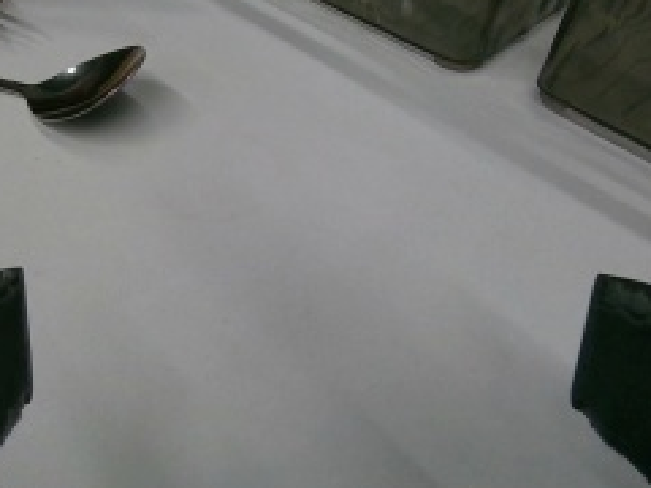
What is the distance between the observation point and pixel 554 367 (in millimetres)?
146

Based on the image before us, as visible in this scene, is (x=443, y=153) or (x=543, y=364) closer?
(x=543, y=364)

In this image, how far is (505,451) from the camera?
0.132 metres

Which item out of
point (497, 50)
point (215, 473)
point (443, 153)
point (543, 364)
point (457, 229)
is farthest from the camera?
point (497, 50)

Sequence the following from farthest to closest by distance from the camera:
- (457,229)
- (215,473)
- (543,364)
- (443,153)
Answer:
1. (443,153)
2. (457,229)
3. (543,364)
4. (215,473)

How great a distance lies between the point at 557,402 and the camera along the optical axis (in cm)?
14.0

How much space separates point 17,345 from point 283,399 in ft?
0.236

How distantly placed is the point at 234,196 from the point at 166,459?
80mm

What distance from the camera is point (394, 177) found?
0.184 m

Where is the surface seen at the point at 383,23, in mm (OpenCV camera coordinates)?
(21, -84, 230)

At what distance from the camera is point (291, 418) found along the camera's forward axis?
0.132 meters

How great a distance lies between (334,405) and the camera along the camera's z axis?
5.31 inches

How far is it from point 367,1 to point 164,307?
5.79 inches

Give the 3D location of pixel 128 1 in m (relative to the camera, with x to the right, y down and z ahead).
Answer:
(-0.085, -0.106, 0.247)

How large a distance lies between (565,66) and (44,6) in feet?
0.678

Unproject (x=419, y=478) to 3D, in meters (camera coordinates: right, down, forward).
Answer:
(0.019, 0.049, 0.126)

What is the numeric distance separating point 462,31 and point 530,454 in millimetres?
143

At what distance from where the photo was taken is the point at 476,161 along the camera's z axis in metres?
0.191

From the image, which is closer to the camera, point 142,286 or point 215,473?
point 215,473

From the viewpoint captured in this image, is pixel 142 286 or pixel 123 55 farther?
pixel 123 55

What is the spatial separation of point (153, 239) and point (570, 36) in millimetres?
141

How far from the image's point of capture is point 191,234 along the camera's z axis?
0.538ft

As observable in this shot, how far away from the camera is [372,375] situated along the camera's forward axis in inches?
5.54
